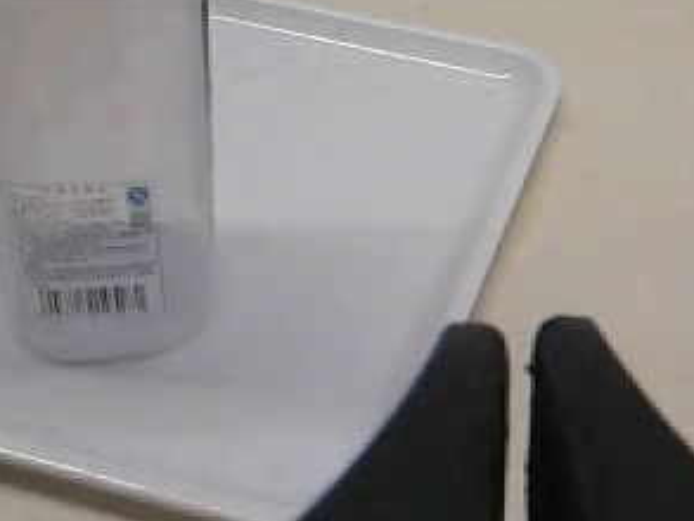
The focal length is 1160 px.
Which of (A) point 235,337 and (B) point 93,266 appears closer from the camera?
(B) point 93,266

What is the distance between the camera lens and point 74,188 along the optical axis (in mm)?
331

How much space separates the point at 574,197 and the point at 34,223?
7.89 inches

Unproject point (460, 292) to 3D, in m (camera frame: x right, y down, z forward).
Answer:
(0.038, 0.011, 0.394)

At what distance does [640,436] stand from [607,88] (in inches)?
16.86

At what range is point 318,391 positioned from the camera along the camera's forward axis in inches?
14.59

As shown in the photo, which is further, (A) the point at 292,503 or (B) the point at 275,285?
(B) the point at 275,285

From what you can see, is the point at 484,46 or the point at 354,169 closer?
the point at 354,169

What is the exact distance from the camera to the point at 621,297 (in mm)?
399

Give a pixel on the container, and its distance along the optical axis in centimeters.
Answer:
(79, 86), 30.8 centimeters

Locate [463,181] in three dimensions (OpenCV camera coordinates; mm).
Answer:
(44, -30, 447)

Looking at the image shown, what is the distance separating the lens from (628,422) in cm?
9.2

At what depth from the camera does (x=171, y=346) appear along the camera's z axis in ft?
1.267

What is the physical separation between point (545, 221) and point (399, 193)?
5.7 cm

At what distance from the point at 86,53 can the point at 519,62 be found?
244 mm

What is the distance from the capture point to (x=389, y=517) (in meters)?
0.080

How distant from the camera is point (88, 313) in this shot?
1.207 feet

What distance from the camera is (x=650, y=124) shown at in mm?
479
